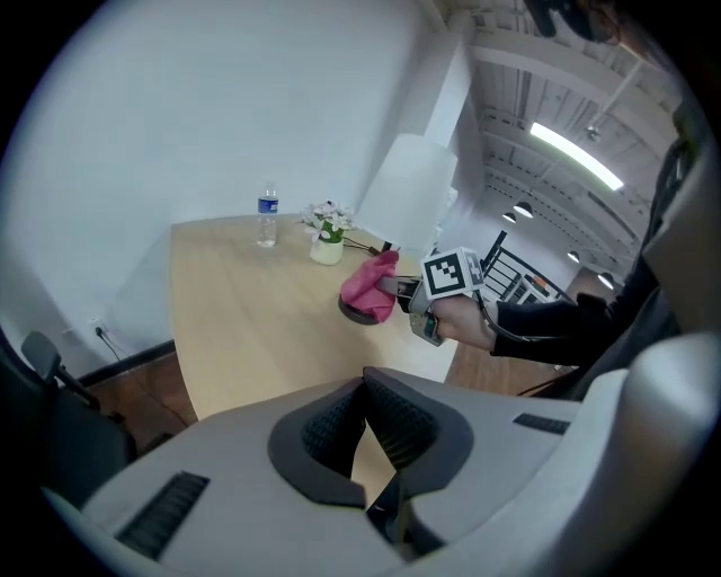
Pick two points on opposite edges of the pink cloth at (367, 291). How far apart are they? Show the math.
Real size ≈ 13.1 cm
Edge pixels: (366, 316), (370, 258)
Size in pixels = √((370 − 366)² + (316 − 258)²) = 58 px
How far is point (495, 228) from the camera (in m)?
4.093
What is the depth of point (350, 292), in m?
0.365
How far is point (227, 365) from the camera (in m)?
0.216
